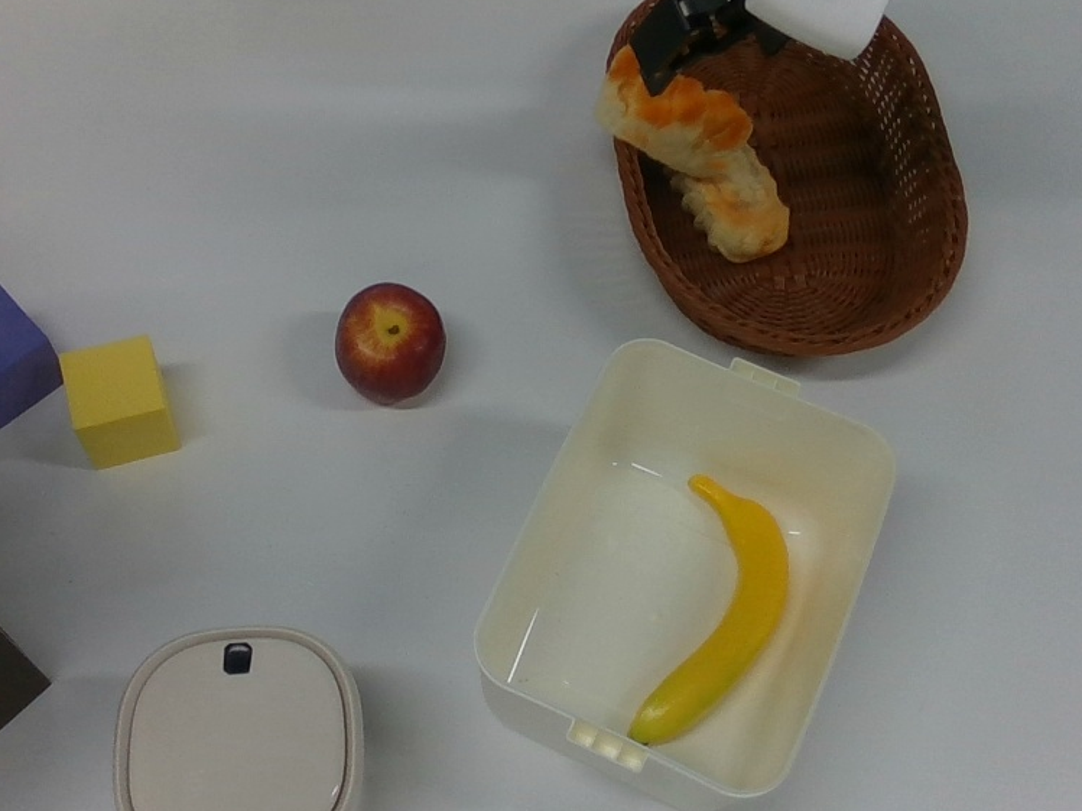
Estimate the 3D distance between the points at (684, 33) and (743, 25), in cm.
4.6
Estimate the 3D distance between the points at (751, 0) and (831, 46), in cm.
4.6
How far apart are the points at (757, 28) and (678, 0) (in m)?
0.055
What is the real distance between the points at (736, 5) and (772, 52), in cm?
12.4
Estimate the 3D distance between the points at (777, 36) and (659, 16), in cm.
12.9
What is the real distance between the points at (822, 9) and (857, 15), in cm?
1.8
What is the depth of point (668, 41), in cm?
74.0
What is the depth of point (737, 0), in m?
0.722
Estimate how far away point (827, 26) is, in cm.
63.0
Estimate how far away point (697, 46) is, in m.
0.766
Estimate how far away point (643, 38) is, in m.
0.766
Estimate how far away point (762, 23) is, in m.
0.742
